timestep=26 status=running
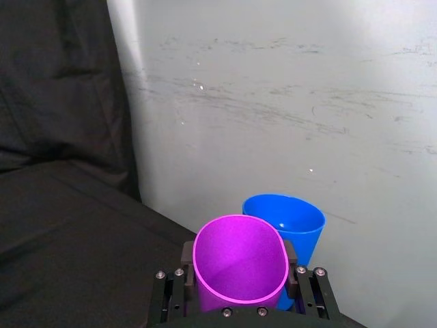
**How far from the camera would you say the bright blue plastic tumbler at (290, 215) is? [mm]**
roughly 317 millimetres

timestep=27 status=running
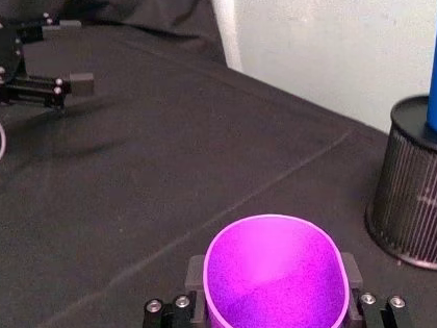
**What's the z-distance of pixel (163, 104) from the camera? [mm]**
roughly 512 millimetres

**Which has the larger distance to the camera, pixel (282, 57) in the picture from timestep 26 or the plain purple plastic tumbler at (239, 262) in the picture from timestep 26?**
pixel (282, 57) in the picture from timestep 26

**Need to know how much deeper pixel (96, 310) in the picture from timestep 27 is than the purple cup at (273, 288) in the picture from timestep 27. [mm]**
roughly 92 millimetres

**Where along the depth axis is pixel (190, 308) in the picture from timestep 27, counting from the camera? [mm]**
roughly 144 millimetres

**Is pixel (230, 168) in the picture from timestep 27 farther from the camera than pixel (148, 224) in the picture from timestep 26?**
no

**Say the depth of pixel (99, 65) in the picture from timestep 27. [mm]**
roughly 623 millimetres

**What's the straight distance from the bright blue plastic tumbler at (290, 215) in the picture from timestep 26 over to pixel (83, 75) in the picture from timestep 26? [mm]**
roughly 581 millimetres

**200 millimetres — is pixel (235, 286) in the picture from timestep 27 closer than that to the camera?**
yes

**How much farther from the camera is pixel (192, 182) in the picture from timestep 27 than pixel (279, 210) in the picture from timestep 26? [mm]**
57 millimetres

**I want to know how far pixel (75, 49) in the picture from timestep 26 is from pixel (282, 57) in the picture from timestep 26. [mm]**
roughly 460 millimetres

